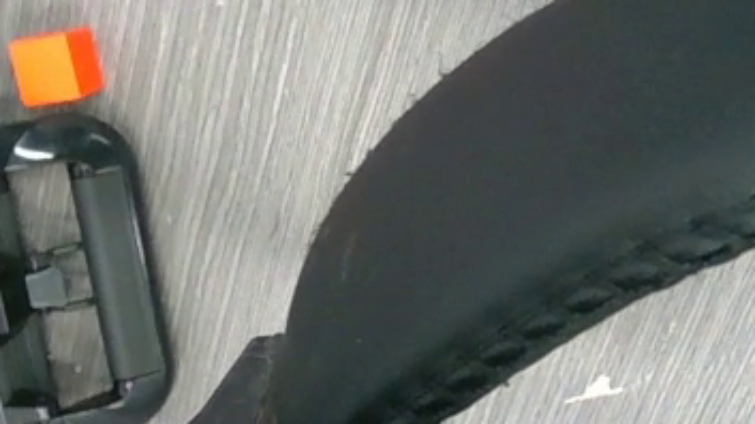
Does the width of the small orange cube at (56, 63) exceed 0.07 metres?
no
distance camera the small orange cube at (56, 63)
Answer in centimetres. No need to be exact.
35
